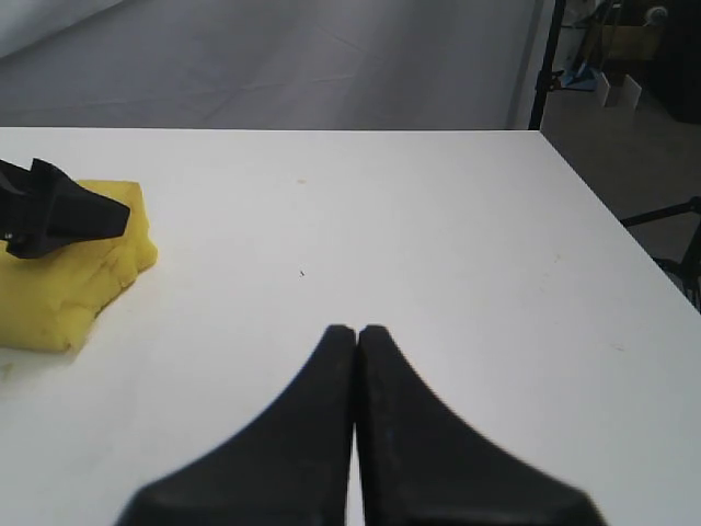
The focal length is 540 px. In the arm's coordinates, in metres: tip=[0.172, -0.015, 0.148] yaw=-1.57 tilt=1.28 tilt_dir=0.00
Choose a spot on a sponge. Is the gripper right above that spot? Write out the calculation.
Sponge: at (66, 287)
Spot straight below the gripper: below the picture
Gap right in the picture ~ -0.172 m
Gap up in the picture ~ 0.176 m
Picture right, in the arm's axes = (cos(yaw), sin(yaw)) = (cos(-1.57), sin(-1.57)) = (0.001, -1.000)
Picture up, in the arm's axes = (-sin(yaw), cos(yaw)) = (1.000, 0.001)
Move = gap right * picture right + gap up * picture up = -0.172 * (0.001, -1.000) + 0.176 * (1.000, 0.001) = (0.176, 0.172) m
Goal = tip + move = (0.172, -0.015) + (0.176, 0.172) = (0.348, 0.157) m
Distance to move = sqrt(0.176**2 + 0.172**2) = 0.246 m
Lined up (within 0.02 m)? 0.246 >= 0.02, so no
